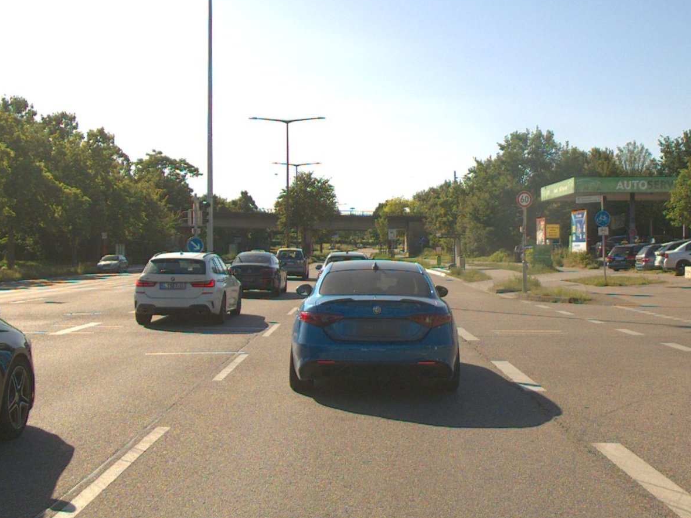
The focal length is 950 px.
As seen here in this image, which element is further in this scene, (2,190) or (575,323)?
(2,190)

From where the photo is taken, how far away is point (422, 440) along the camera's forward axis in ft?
25.4

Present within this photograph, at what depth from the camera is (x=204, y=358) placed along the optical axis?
44.7 feet

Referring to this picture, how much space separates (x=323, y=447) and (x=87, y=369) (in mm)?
5896

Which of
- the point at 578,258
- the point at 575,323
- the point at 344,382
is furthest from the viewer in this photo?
the point at 578,258

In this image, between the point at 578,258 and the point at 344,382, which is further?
the point at 578,258

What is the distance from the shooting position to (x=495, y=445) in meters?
7.61

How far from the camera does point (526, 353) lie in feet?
47.1

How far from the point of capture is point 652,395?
406 inches

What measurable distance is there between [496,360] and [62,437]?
7380 millimetres

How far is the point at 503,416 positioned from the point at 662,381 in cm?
342

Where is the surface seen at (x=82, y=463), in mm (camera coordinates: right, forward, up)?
(-1901, 6987, -1416)

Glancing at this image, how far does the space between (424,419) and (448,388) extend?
1380 mm

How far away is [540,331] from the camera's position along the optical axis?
18284mm

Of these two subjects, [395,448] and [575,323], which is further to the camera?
[575,323]

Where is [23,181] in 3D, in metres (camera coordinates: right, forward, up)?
(-23.33, 69.88, 5.39)

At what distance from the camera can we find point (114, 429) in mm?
8291

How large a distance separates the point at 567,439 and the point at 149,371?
622 centimetres

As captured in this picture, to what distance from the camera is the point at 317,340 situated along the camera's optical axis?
945cm

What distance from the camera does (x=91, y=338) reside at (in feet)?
54.5

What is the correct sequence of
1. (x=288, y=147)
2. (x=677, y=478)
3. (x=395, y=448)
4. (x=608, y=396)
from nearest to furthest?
1. (x=677, y=478)
2. (x=395, y=448)
3. (x=608, y=396)
4. (x=288, y=147)

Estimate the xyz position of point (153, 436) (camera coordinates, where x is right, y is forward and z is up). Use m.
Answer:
(-1.59, 7.95, -1.40)

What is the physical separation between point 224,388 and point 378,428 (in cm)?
288
